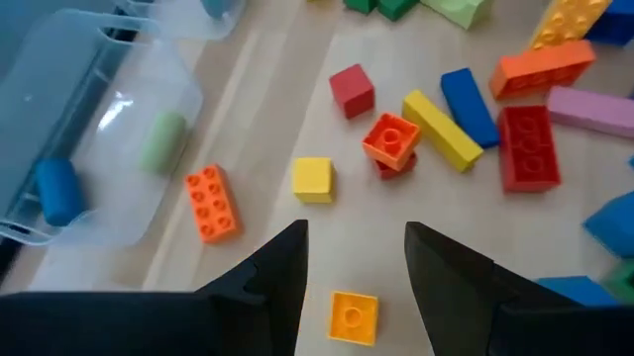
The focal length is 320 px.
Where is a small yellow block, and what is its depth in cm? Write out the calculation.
Pixel: (313, 171)
Opposite edges: (313, 157), (313, 202)
Size in the image = 202 - 157 = 45 px
True size ≈ 3.6 cm
Distance = focal length · true size / size in the image = 320 · 3.6 / 45 = 25.6 cm
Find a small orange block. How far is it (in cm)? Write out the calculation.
Pixel: (216, 216)
Opposite edges: (202, 170), (224, 240)
Size in the image = √((224 - 202)² + (240 - 170)²) = 73 px
True size ≈ 6.5 cm
Distance = focal length · true size / size in the image = 320 · 6.5 / 73 = 28.5 cm
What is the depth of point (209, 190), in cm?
27.7
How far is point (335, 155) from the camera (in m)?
0.289
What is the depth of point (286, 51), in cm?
33.6
